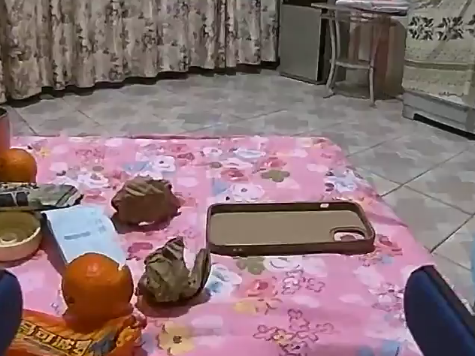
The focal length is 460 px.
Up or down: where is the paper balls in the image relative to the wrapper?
up
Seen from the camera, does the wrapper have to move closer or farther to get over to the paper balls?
farther
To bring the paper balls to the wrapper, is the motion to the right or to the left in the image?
left
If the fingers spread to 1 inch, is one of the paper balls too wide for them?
Yes
